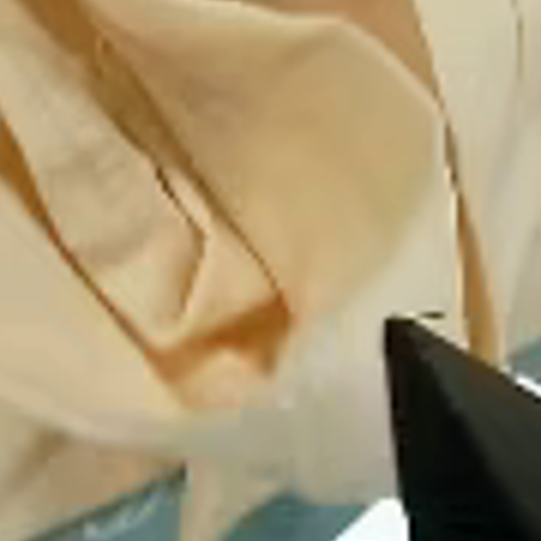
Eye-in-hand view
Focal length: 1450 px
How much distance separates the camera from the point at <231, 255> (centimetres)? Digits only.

30.7

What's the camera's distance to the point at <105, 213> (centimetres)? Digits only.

30.0

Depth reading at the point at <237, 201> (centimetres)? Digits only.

30.2

